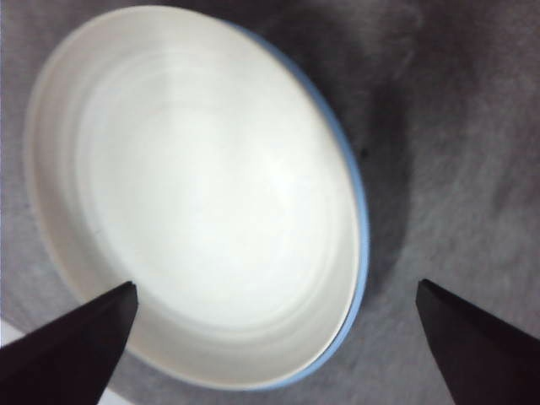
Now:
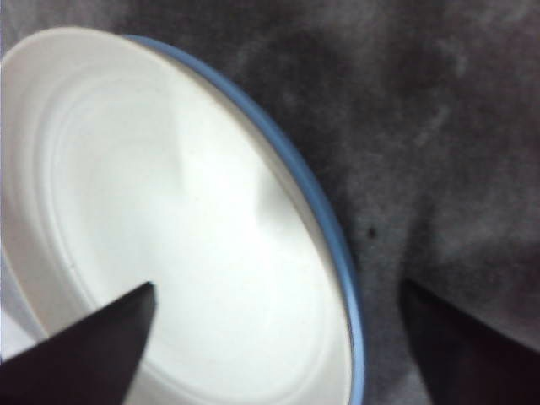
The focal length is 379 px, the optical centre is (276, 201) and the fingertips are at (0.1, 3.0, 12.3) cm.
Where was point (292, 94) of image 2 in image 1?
[301, 55]
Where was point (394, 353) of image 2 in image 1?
[384, 249]
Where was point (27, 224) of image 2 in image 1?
[59, 194]
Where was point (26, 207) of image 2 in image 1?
[58, 178]
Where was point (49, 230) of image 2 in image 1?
[79, 199]
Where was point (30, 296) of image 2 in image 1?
[63, 259]
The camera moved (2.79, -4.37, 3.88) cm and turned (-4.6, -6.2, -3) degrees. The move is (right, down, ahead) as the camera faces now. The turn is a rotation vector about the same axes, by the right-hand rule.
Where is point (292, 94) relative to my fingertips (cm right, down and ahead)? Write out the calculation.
Same point in image 1: (301, 55)
Lens distortion: small
Without the rotation = (301, 55) rotated by (4.6, 6.2, 3) degrees = (353, 19)
Parallax in y = 19 − 94 = -75 px
Pixels from centre = 19 − 201 = -182 px
Depth = (focal length × move down − pixels from centre × move ahead) / parallax = (379 × (-4.37) − (-182) × 3.88) / (-75) = (-1656.23 − (-706.16)) / (-75) = -950.07 / (-75) = 12.7 cm
Right of the camera = (x − centre x) × depth / focal length = (292 − 276) × 12.7 / 379 = 0.5 cm
Down from the camera = (y − centre y) × depth / focal length = (94 − 201) × 12.7 / 379 = -3.6 cm
Offset = (right, down, depth) − fingertips = (0.5, -3.6, 12.7) − (0.1, 3.0, 12.3) = (0.4, -6.6, 0.4) cm
Between the fingers? no
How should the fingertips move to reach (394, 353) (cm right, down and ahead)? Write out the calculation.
Same point in image 1: (384, 249)
Lens distortion: small
Without the rotation = (384, 249) rotated by (4.6, 6.2, 3) degrees = (427, 226)
Parallax in y = 226 − 353 = -127 px
Pixels from centre = 226 − 201 = 25 px
Depth = (focal length × move down − pixels from centre × move ahead) / parallax = (379 × (-4.37) − 25 × 3.88) / (-127) = (-1656.23 − 97) / (-127) = -1753.23 / (-127) = 13.8 cm
Right of the camera = (x − centre x) × depth / focal length = (394 − 276) × 13.8 / 379 = 4.3 cm
Down from the camera = (y − centre y) × depth / focal length = (353 − 201) × 13.8 / 379 = 5.5 cm
Offset = (right, down, depth) − fingertips = (4.3, 5.5, 13.8) − (0.1, 3.0, 12.3) = (4.2, 2.5, 1.5) cm
Between the fingers? no
